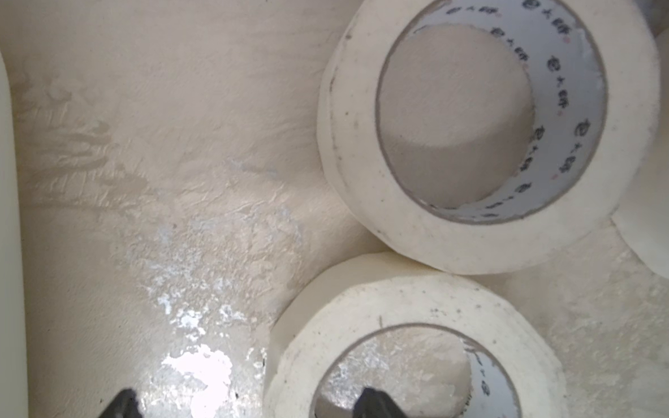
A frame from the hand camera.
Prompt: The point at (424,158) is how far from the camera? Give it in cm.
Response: 18.8 cm.

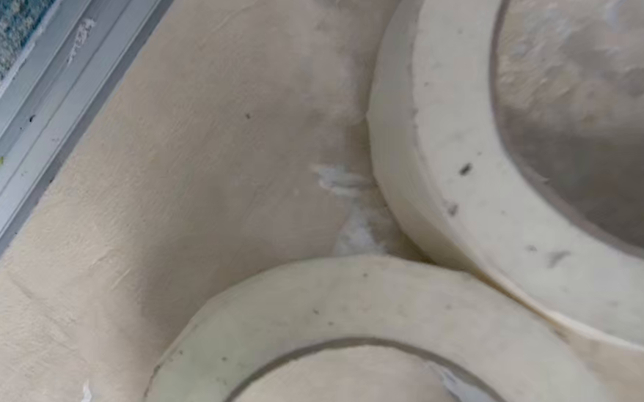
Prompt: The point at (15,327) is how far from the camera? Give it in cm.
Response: 14.2 cm.

